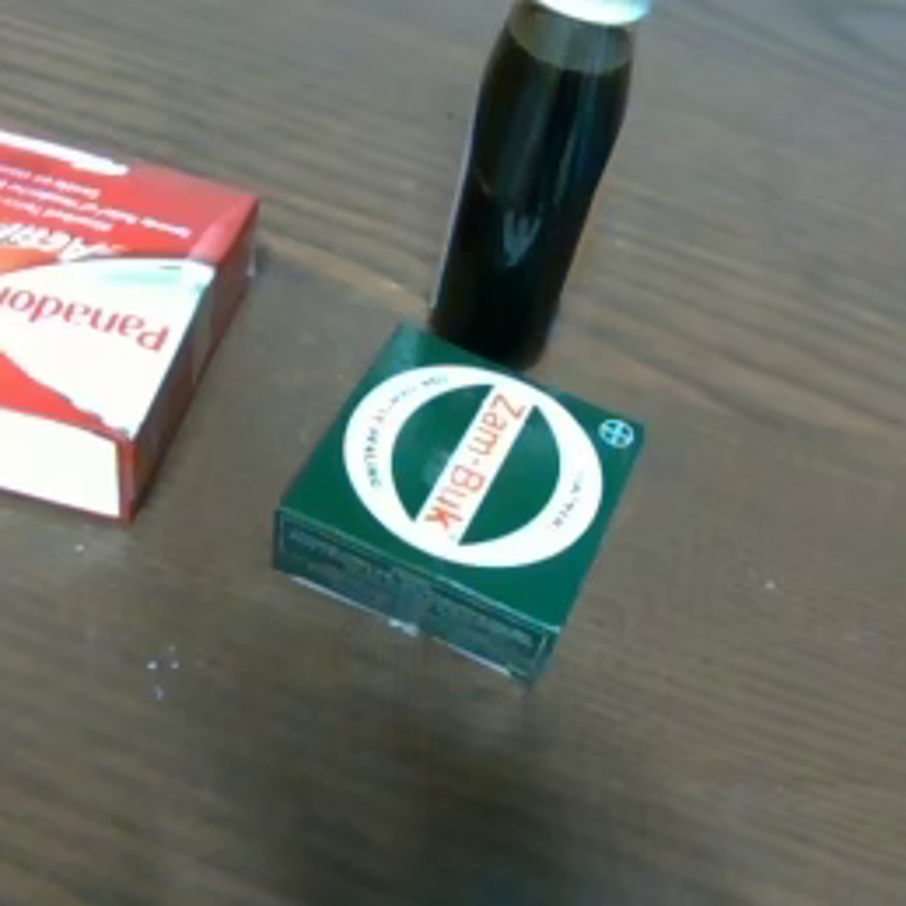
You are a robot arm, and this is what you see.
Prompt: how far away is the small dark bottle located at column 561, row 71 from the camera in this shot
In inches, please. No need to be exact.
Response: It's 9 in away.

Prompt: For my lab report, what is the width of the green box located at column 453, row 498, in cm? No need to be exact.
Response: Looks like 6 cm.

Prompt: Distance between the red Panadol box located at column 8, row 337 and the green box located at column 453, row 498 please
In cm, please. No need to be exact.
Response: Somewhere around 10 cm.

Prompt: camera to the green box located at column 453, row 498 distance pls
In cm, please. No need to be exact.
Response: It's roughly 24 cm from the lens.

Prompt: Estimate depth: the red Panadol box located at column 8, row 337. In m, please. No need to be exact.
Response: Its depth is about 0.23 m.

